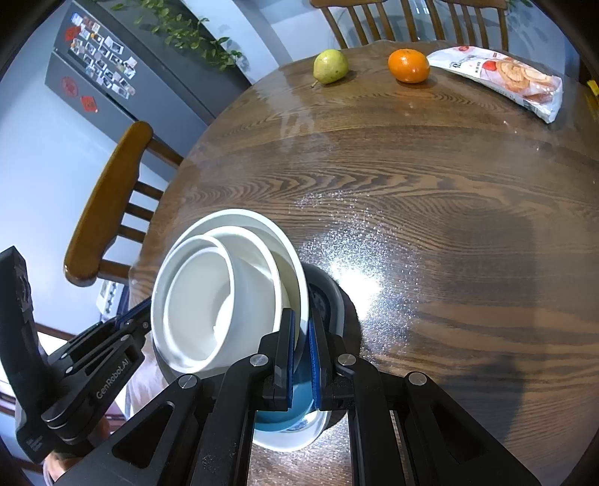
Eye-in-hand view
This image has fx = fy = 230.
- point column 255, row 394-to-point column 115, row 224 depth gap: 30.6 centimetres
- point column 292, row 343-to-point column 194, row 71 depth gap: 67.7 centimetres
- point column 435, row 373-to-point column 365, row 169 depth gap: 8.5 centimetres
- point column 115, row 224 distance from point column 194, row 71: 93.0 centimetres
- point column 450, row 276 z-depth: 14.2 centimetres
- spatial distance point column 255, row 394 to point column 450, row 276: 15.0 centimetres
